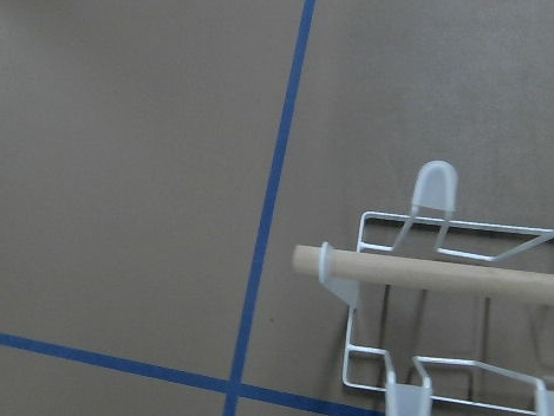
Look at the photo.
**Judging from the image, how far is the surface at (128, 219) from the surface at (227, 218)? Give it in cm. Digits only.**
9.2

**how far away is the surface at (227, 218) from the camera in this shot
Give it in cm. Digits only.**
46.4

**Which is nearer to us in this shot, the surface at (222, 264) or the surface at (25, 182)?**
surface at (222, 264)

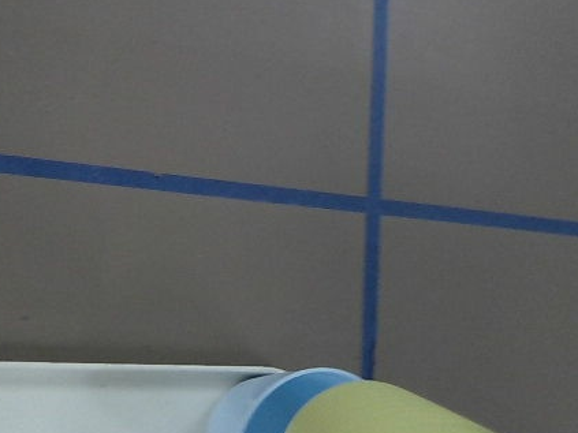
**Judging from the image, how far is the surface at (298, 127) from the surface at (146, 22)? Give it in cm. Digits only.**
10.6

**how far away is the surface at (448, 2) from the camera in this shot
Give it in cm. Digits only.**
43.8

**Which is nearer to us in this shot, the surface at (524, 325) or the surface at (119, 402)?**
surface at (119, 402)

